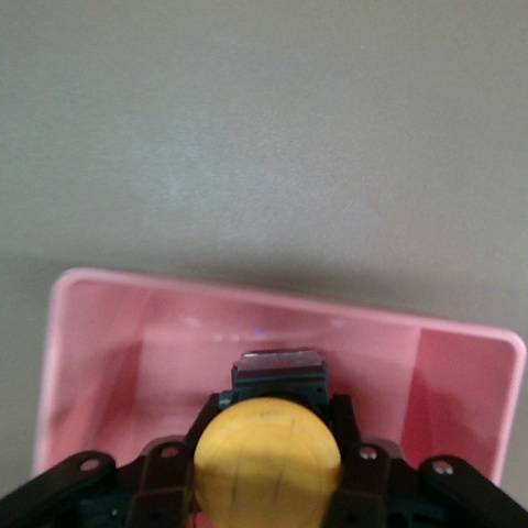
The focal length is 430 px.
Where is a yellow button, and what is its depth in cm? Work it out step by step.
Pixel: (267, 452)
Edges: (193, 462), (340, 462)
Apparent span = 340 - 193 = 147 px
Real span ≈ 3.7 cm
Distance from the camera = focal length * real span / apparent span = 430 * 3.7 / 147 = 10.8 cm
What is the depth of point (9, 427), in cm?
18.5
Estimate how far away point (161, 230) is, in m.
0.19
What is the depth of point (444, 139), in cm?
19.6
